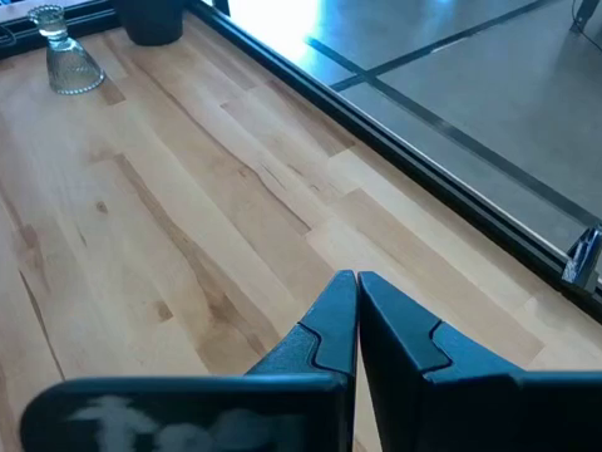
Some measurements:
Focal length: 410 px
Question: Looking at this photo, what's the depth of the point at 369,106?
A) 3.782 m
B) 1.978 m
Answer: B

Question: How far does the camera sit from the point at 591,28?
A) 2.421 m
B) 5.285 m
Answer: A

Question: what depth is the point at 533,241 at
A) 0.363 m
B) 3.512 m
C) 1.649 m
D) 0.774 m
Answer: A

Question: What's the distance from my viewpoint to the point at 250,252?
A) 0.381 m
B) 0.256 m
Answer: A

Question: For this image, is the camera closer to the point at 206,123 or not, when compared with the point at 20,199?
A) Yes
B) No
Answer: B

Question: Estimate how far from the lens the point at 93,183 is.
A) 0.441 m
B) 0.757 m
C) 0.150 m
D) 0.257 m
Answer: A

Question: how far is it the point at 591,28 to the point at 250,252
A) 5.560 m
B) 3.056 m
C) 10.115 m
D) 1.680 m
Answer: B

